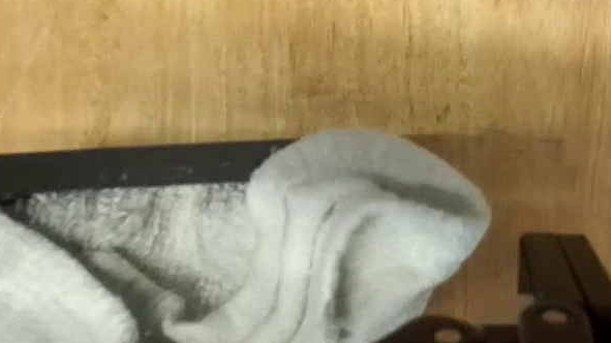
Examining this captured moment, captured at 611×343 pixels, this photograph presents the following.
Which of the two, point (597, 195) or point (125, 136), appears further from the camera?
point (125, 136)

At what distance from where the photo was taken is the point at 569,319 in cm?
12.1

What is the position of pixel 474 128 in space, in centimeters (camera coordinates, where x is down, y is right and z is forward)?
(-1.8, 7.0, 30.9)

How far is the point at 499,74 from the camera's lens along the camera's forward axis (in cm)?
30.6

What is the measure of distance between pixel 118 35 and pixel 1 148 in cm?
7.0

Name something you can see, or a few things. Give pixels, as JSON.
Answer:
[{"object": "towel", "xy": [16, 300]}]

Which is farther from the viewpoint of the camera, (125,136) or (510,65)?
(125,136)

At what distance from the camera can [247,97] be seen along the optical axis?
326 mm

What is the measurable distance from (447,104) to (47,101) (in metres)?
0.169

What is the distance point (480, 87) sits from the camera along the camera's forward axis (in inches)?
12.11

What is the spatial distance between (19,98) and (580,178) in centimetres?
23.9

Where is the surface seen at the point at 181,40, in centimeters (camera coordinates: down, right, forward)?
(-5.5, -5.1, 33.0)

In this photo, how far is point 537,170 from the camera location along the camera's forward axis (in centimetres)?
30.5

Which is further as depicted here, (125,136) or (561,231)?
(125,136)

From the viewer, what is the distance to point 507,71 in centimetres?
30.5

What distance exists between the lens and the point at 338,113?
319mm

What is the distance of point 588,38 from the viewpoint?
299 mm
